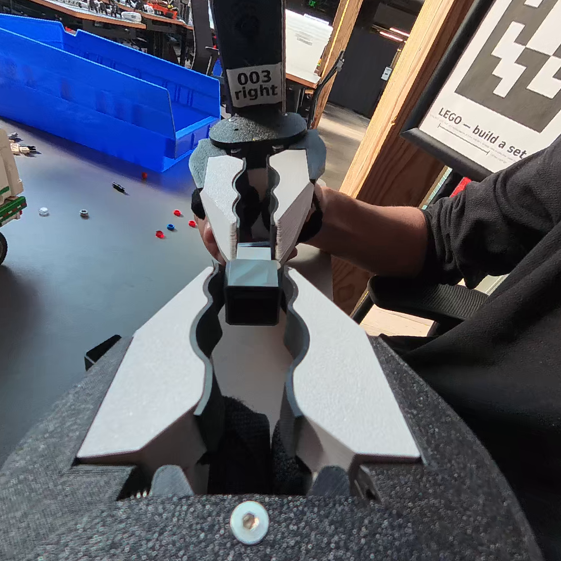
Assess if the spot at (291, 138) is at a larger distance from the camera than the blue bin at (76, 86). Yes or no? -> no
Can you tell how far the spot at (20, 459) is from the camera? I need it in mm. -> 55 millimeters
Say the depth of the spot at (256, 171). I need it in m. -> 0.238 meters
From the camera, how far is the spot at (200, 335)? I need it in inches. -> 3.7 inches
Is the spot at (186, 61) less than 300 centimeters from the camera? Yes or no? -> no
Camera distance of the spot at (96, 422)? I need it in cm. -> 6.4 centimeters
